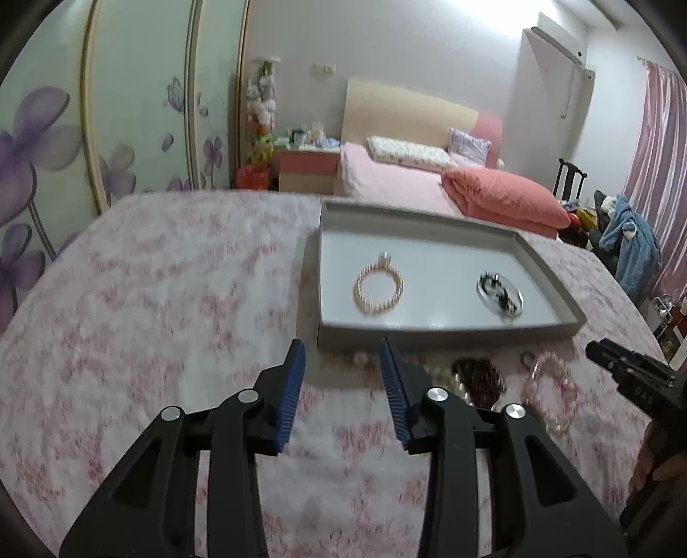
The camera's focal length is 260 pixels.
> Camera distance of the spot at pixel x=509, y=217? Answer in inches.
45.0 inches
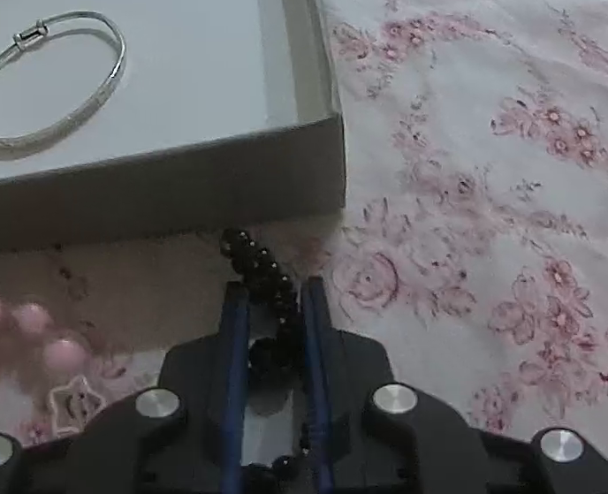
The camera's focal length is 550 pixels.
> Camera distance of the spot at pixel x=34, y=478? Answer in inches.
2.5 inches
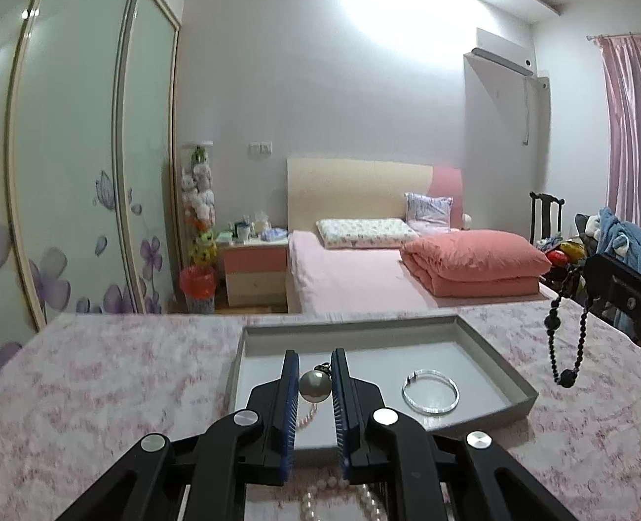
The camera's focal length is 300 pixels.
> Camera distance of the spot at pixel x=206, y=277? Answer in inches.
78.2 inches
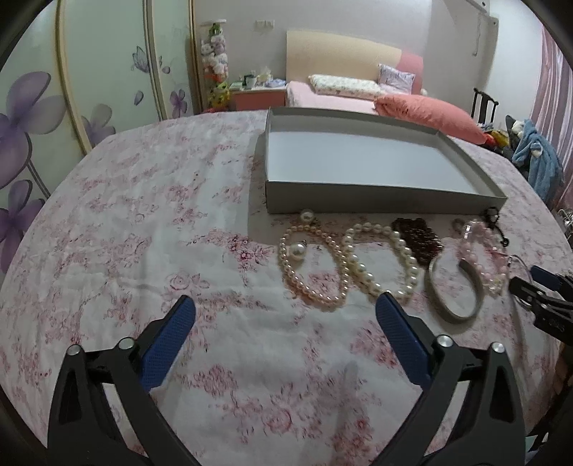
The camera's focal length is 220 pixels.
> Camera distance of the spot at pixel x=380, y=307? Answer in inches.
4.1 inches
